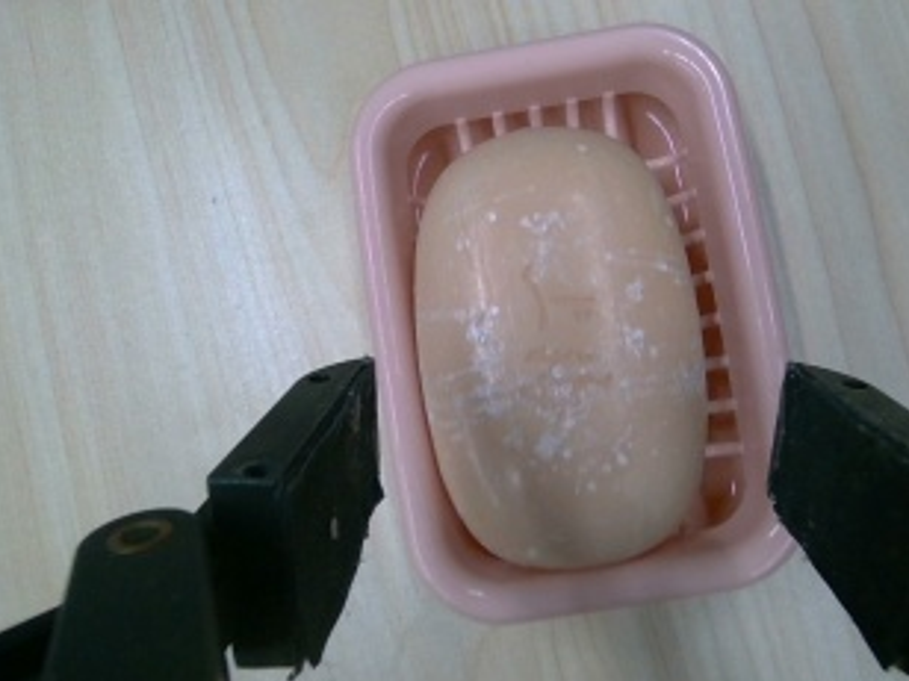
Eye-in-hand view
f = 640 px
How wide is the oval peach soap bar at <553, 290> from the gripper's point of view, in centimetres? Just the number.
5.5

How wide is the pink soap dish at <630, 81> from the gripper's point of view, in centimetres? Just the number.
8.1

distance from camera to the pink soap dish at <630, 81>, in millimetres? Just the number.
136

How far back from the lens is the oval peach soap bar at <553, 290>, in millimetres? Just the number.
121

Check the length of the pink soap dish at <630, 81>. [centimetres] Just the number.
11.5

